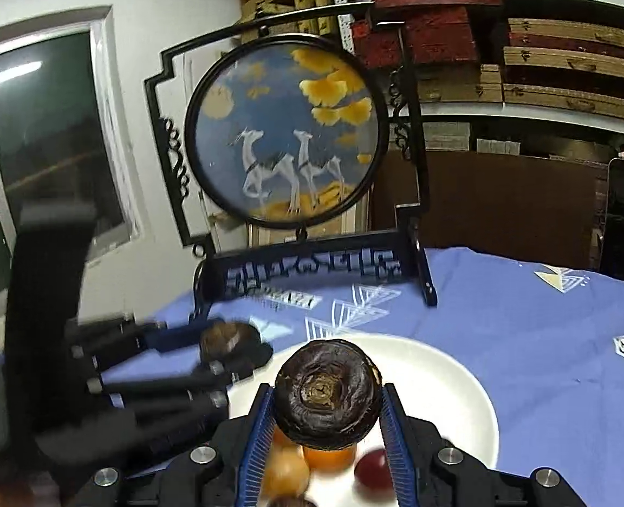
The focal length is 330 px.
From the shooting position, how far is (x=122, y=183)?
1264 millimetres

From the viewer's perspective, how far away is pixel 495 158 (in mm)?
960

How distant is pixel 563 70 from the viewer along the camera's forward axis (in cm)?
70.9

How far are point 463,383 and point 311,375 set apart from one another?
0.231m

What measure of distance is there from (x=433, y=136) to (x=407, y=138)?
0.782 metres

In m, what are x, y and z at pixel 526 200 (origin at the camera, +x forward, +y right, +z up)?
(0.925, 0.694, 0.201)

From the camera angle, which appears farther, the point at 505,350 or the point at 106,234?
the point at 106,234

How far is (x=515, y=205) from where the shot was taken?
0.955m

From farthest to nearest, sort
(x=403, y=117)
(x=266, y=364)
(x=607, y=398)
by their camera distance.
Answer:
(x=403, y=117) > (x=607, y=398) > (x=266, y=364)

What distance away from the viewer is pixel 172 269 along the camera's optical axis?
56.14 inches

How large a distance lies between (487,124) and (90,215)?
1224 mm

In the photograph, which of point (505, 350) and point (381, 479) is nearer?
point (381, 479)

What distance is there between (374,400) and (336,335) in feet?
1.110

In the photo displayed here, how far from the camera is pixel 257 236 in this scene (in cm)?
160.3

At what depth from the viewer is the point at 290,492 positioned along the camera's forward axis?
20.3 cm

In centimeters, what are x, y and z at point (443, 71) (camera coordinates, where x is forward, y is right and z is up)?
(95.1, 42.8, 63.9)

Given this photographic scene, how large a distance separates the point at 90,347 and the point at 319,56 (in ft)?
1.471

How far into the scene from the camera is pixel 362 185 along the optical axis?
1.577 feet

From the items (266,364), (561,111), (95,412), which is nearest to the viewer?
(95,412)

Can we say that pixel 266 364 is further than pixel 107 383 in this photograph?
Yes

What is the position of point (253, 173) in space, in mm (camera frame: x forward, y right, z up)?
(496, -88, 123)

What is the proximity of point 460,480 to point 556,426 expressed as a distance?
27.6cm

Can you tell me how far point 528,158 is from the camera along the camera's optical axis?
0.884 m
